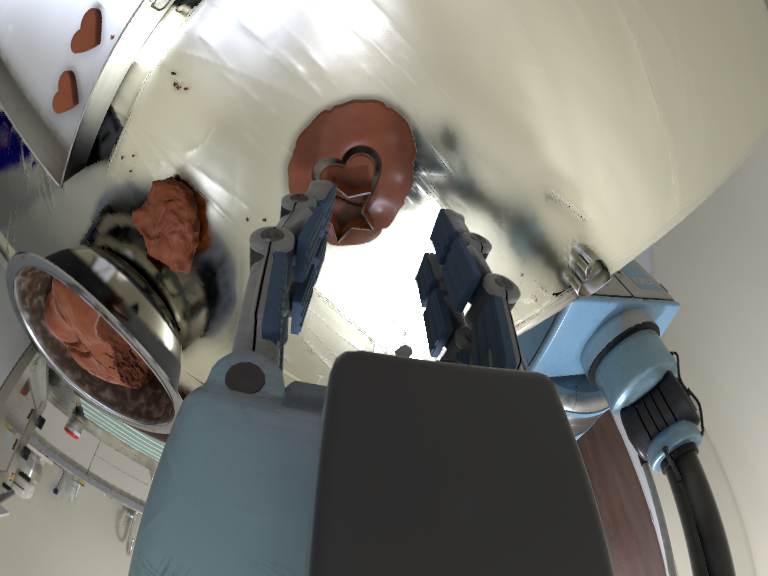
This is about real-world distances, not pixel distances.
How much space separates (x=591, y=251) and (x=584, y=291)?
0.04m

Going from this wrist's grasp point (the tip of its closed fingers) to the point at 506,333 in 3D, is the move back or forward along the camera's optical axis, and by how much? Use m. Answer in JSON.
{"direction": "back", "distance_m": 0.066}

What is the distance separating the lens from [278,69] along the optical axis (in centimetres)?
14.9

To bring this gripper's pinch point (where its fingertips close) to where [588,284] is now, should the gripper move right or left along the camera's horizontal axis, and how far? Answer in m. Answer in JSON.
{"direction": "right", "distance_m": 0.199}

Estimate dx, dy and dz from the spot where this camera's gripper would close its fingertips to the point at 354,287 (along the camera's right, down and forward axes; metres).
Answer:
(-0.022, 0.017, 0.103)

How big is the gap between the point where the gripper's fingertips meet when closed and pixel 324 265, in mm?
100

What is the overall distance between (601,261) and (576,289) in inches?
1.45

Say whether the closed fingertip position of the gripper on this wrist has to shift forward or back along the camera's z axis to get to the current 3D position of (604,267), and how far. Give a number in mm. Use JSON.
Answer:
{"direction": "forward", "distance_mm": 84}

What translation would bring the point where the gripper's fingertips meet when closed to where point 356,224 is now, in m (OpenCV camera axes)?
(-0.016, -0.024, 0.049)

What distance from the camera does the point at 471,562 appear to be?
0.02 meters

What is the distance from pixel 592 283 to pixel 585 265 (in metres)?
0.04

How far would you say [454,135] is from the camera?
17.8 centimetres

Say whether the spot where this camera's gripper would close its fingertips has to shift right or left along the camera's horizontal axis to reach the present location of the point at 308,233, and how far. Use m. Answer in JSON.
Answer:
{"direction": "left", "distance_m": 0.023}

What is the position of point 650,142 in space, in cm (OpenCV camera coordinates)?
(22.4, -12.2, 16.5)

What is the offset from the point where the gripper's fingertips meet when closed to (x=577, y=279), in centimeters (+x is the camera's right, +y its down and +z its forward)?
(17.9, 1.0, 9.0)

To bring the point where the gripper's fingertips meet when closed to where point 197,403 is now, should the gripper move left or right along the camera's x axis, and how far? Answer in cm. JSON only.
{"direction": "left", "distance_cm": 2.9}

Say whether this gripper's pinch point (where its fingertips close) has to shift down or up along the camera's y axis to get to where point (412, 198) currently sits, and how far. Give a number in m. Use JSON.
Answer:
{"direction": "up", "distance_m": 0.045}

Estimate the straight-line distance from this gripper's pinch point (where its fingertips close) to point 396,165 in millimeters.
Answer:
71

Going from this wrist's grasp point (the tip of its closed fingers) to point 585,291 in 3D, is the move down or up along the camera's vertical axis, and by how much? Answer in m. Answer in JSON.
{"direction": "down", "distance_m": 0.021}

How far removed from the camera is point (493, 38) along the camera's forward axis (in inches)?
5.38
